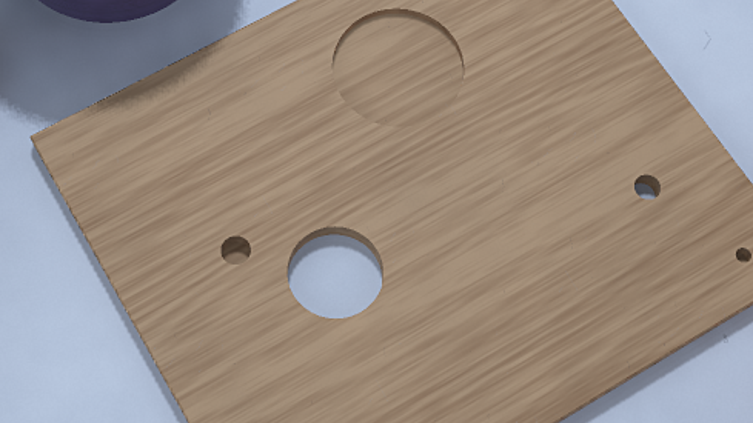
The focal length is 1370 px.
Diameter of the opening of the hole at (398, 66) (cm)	5
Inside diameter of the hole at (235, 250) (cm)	1
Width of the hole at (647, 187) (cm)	1
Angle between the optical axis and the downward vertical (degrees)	21
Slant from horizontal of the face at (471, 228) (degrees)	0
